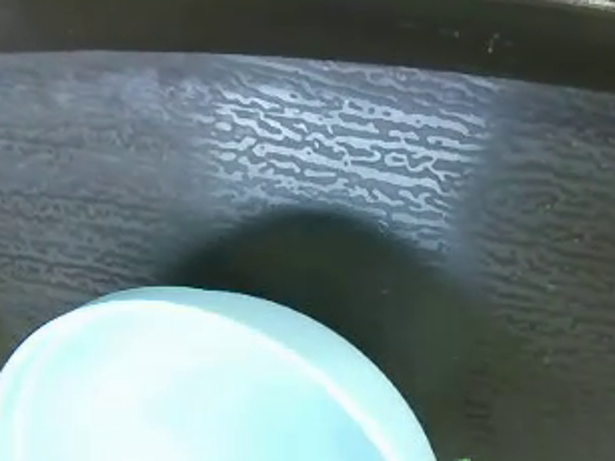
**Question:** what is distance of the surface at column 587, row 5 to the camera
Answer in mm.
**Answer:** Roughly 116 millimetres.

**Question:** Quick one: depth of the surface at column 461, row 143 (mm)?
**Answer:** Looks like 152 millimetres.

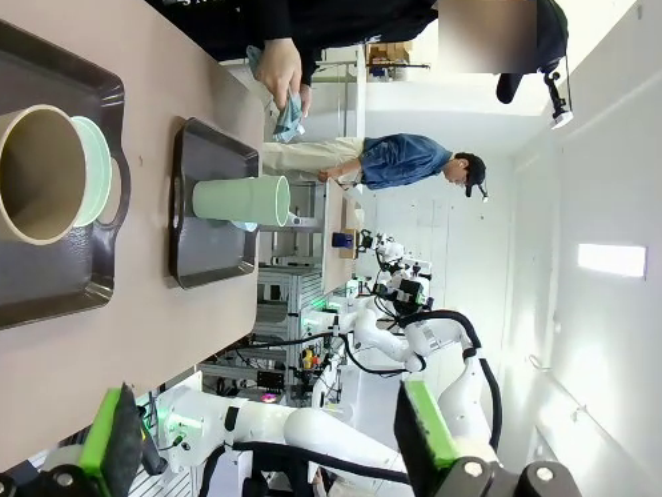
**Question:** what is distance of the surface at column 279, row 247 to the camera
Answer in mm.
**Answer:** Roughly 4682 millimetres.

**Question:** Quick one: depth of the surface at column 377, row 76 (mm)?
**Answer:** Looks like 4421 millimetres.

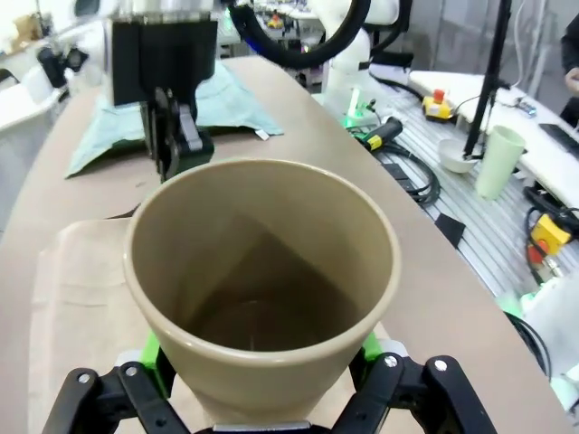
**Question:** what is distance of the tan tumbler @ column 262, row 289 to the camera
Answer in mm.
**Answer:** Roughly 161 millimetres.

**Question:** Quick one: depth of the surface at column 498, row 238 (mm)?
**Answer:** Looks like 571 millimetres.

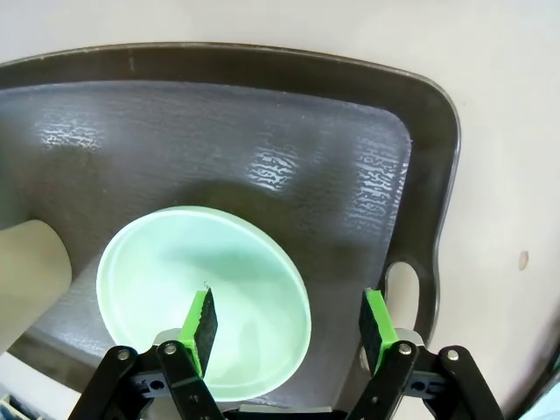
**Question:** what is distance of the bowl @ column 174, row 271 to the camera
Answer in mm.
**Answer:** Roughly 162 millimetres.

**Question:** Quick one: depth of the surface at column 440, row 223 (mm)?
**Answer:** Looks like 155 millimetres.

